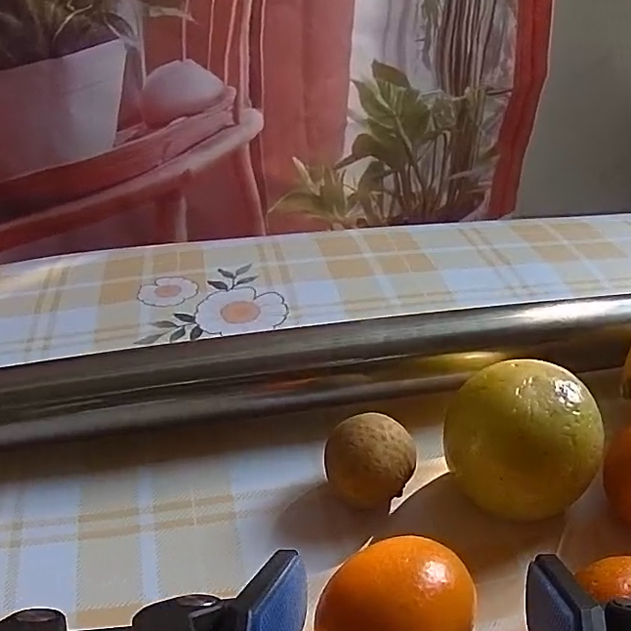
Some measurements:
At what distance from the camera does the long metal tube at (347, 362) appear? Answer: 23.8 cm
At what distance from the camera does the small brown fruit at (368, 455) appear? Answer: 20.6 cm
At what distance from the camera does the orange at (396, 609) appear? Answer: 15.6 cm
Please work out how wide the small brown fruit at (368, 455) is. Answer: 2.6 cm
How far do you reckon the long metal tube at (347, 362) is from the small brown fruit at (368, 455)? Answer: 4.3 cm
